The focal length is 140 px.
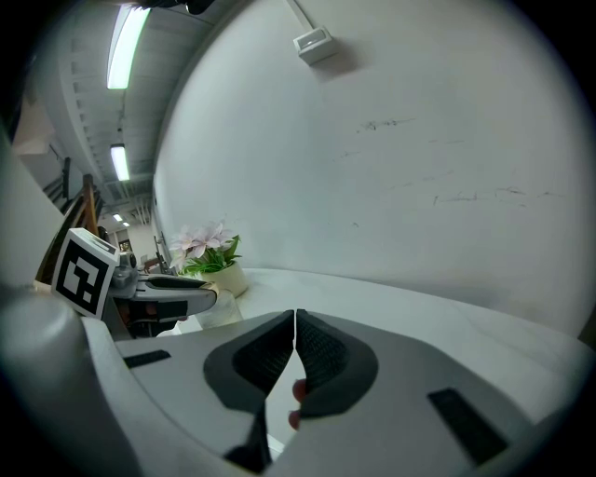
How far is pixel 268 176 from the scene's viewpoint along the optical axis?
0.360 m

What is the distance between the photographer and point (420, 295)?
19.2 centimetres

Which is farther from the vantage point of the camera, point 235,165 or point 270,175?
point 235,165

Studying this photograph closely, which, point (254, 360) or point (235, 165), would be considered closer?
point (254, 360)

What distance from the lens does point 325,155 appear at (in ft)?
0.863

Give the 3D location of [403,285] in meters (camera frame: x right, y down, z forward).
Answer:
(0.215, 0.095, 0.240)

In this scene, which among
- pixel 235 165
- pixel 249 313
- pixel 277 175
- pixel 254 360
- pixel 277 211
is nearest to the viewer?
pixel 254 360

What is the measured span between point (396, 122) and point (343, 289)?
0.334 m

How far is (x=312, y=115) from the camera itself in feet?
0.814

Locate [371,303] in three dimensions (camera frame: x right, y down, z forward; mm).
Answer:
(129, 113, 220)

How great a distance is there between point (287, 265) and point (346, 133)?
35.6 centimetres

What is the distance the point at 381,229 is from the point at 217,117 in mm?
704

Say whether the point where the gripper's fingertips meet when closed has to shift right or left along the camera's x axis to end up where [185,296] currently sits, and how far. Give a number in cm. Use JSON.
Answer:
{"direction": "left", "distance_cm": 11.6}

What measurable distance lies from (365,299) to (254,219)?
37.5 cm

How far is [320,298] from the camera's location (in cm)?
26.8

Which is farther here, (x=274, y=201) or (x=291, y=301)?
(x=274, y=201)

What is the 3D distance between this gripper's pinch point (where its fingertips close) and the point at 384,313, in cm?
18.3

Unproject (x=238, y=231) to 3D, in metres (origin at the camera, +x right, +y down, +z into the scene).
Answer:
(-0.223, -0.029, 0.506)

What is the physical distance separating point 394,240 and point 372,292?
0.107 m

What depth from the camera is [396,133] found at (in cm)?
18.1

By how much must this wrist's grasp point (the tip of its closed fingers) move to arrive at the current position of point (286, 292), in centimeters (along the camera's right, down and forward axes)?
(-2.0, 6.9, 20.6)

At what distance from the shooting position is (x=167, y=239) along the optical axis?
202.3 cm

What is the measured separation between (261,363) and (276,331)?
0.076 feet

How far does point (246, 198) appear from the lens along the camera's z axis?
0.435 meters

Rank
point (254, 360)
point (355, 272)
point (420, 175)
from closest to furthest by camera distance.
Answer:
point (254, 360) < point (420, 175) < point (355, 272)

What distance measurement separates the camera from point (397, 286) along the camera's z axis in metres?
0.248

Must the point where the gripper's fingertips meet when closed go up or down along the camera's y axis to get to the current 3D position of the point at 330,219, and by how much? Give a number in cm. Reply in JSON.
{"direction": "up", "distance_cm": 9.6}
